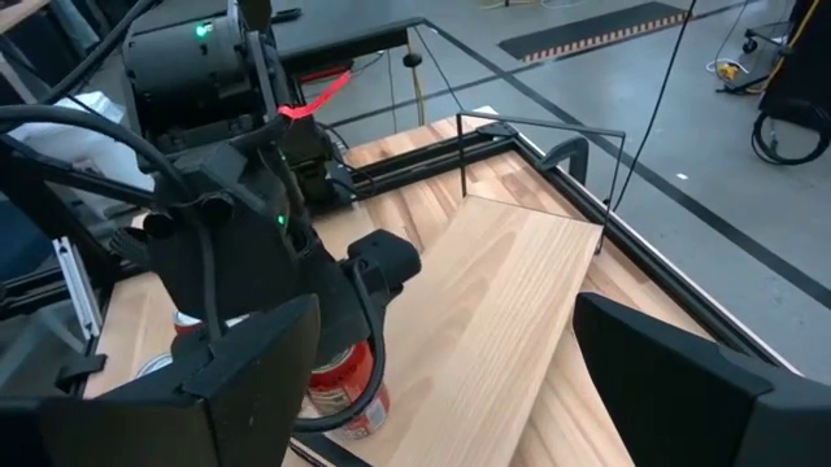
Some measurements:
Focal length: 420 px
Which direction along each gripper axis, and how far, to get the fingertips on the plank at (477, 315)? I need it in cm. Answer in a sentence.
Answer:
Go 6.1 cm to the right, 19.7 cm down and 32.1 cm forward.
For the next grasp on the can at (339, 380), shift left or shift right? Tell me briefly.
Answer:
Going by the photo, left.
Would moving the gripper 8 cm in its pointing direction leave it still before the can at (339, 380)?
Answer:
Yes
